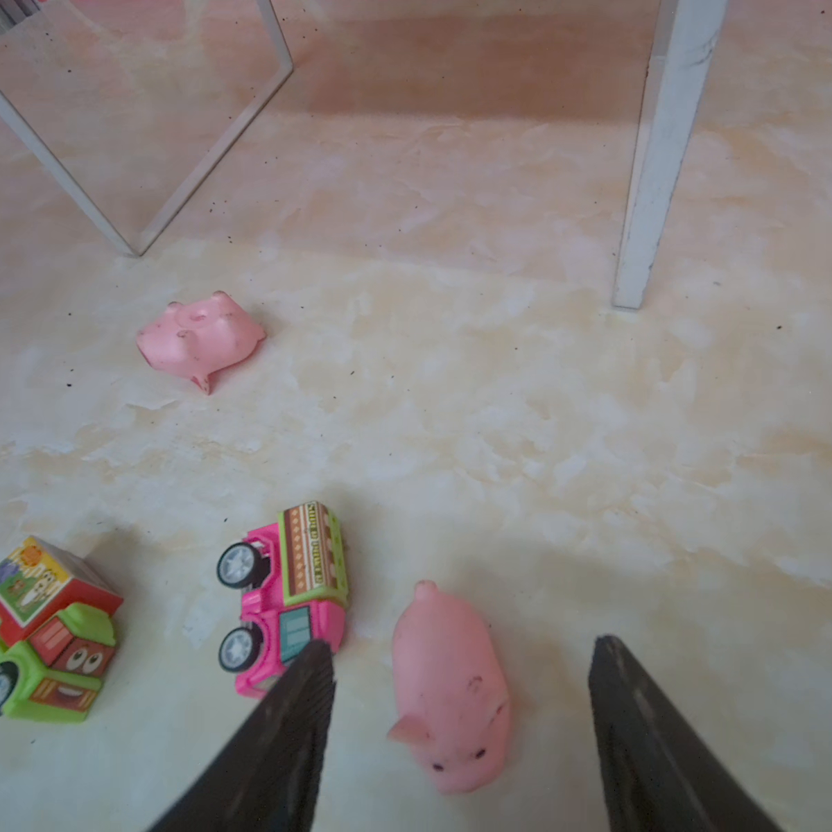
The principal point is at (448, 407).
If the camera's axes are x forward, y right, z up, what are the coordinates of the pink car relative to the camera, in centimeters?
(14.0, -5.3, -5.8)
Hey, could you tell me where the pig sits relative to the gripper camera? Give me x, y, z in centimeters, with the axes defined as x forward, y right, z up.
(12.9, -0.2, -7.7)
